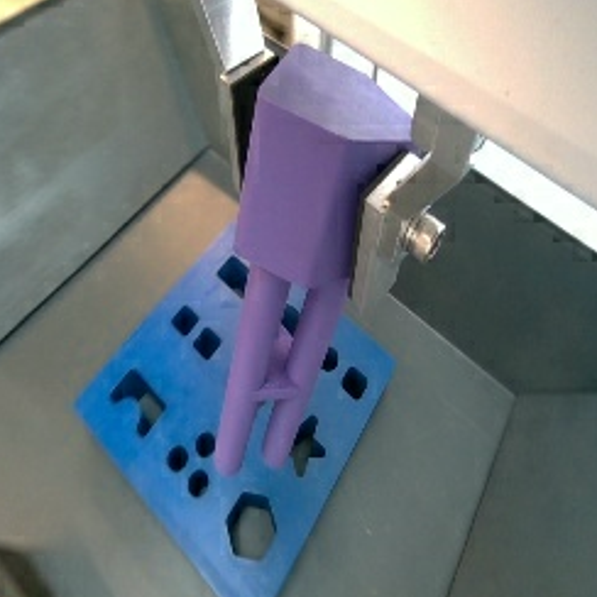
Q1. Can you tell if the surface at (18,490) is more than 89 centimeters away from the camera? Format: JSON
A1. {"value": false}

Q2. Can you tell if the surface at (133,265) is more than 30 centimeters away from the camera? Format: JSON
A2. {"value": true}

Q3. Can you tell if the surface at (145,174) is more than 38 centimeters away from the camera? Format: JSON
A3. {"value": true}

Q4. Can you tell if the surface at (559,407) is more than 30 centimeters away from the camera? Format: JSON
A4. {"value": true}

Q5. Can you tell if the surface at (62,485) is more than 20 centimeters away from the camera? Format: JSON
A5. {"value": true}

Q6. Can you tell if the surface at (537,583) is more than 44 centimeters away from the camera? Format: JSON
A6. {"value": false}

